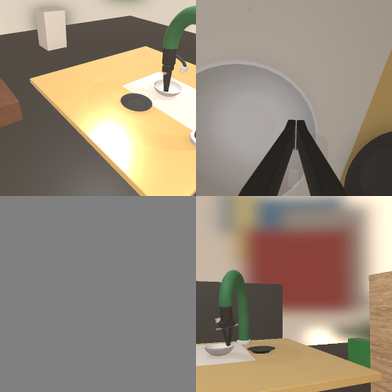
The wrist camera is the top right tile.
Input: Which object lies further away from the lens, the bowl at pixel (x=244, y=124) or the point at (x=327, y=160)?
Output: point at (x=327, y=160)
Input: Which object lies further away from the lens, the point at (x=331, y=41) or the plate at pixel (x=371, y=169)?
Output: plate at pixel (x=371, y=169)
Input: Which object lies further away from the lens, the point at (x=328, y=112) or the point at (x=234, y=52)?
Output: point at (x=328, y=112)
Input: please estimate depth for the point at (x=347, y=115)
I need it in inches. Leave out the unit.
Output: 6.8
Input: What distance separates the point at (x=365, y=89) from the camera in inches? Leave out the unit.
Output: 6.7
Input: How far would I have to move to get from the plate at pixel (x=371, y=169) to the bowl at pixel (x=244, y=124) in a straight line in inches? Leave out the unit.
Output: 7.6
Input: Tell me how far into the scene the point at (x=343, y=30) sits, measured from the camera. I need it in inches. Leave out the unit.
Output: 6.2
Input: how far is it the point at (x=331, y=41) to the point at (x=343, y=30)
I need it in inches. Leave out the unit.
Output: 0.8
